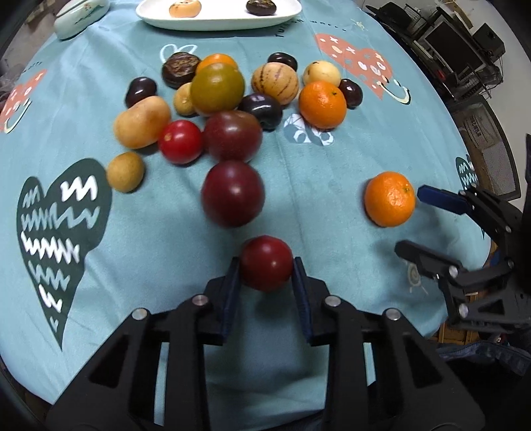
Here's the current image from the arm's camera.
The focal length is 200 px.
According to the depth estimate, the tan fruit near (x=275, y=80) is 13.4 centimeters from the camera.
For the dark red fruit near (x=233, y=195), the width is 3.5 centimeters.
